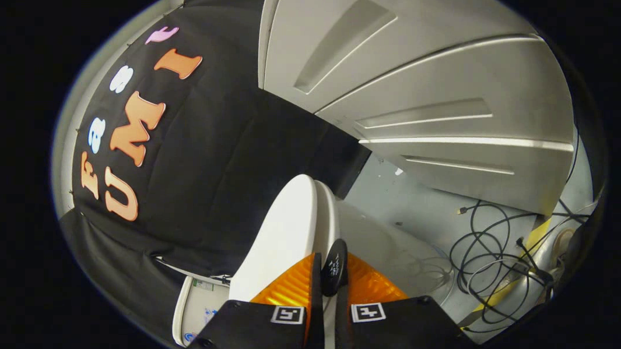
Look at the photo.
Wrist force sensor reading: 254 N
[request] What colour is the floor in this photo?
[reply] The floor is a light grey colour.
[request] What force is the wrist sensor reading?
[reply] 254 N
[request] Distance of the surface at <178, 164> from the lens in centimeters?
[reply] ~80.6 centimeters
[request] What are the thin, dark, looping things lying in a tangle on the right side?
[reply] They are black cables.
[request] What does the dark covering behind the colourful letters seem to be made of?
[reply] It seems to be made of black fabric.
